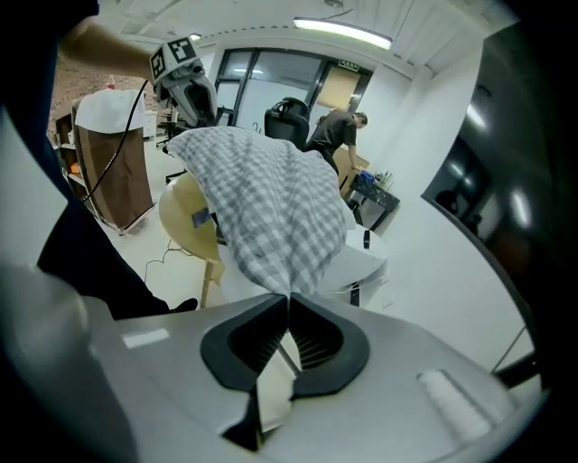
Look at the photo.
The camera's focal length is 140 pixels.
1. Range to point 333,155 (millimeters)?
Approx. 2226 mm
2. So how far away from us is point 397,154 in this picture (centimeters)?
Approx. 143.3 cm
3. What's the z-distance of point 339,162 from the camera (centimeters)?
Approx. 223.1 cm
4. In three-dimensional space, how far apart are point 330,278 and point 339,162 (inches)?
Approx. 79.6 in
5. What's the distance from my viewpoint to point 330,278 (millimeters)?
Approx. 1098 mm
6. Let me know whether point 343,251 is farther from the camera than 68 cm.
Yes
